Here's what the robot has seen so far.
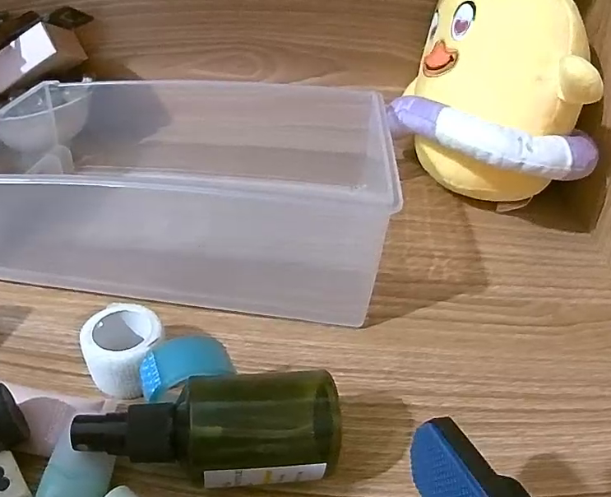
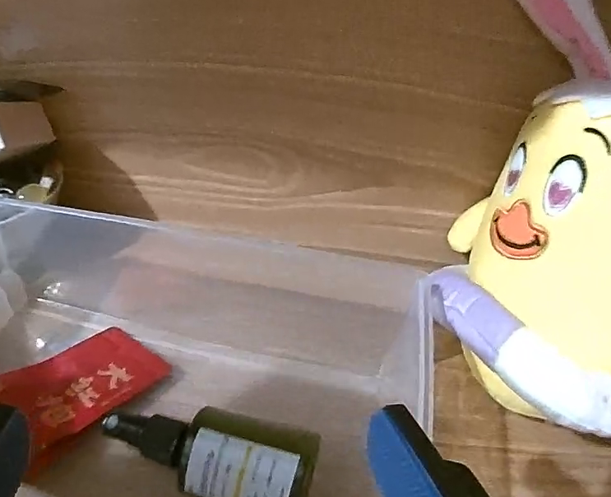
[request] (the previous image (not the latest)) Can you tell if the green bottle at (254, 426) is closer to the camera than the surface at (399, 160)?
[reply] yes
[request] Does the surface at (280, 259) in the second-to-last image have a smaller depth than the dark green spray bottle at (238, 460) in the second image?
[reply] no
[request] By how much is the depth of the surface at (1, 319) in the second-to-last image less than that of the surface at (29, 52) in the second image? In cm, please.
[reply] 7.0
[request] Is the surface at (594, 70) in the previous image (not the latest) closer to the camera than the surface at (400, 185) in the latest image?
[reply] yes
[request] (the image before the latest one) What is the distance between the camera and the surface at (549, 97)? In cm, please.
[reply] 28.7
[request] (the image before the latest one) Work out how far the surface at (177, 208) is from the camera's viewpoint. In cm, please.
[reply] 22.1
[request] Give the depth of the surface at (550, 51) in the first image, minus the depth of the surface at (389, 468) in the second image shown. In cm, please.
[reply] 17.6
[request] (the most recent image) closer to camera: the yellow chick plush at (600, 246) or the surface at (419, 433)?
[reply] surface at (419, 433)
